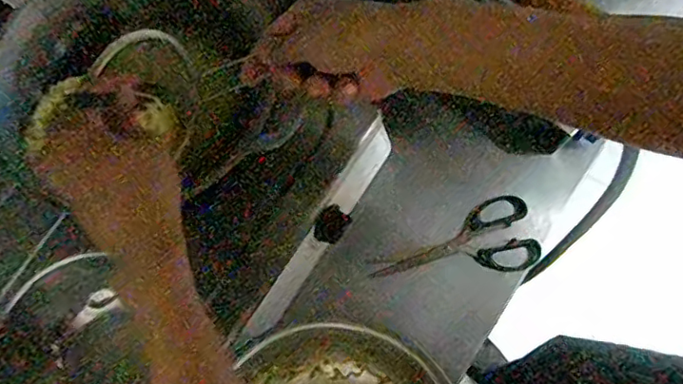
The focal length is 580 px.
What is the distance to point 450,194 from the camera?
703 mm

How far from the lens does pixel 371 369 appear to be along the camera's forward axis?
651mm

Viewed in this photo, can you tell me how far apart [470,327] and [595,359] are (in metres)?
0.138

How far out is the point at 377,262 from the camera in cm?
68.1

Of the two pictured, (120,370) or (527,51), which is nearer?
(120,370)

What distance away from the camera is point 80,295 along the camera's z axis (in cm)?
60.2

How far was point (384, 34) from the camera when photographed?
0.695 meters

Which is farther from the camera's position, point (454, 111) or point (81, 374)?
point (454, 111)

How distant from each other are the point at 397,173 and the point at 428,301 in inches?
6.11

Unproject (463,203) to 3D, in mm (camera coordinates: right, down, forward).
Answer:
(147, 14, 704)

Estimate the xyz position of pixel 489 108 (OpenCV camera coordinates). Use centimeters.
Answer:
(17.7, -9.9, 69.8)

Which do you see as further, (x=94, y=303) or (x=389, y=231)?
(x=389, y=231)

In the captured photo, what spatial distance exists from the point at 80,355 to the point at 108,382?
40 millimetres

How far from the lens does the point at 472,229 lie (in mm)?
699

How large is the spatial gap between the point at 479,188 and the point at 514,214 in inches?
1.99

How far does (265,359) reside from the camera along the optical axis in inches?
25.72

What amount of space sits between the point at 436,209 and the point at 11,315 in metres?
0.462

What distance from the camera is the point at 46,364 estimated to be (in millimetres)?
565

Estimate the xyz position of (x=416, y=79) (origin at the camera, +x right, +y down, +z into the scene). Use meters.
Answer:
(0.089, -0.135, 0.699)

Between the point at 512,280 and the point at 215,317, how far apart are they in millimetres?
345

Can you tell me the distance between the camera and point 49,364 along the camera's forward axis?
0.568 meters
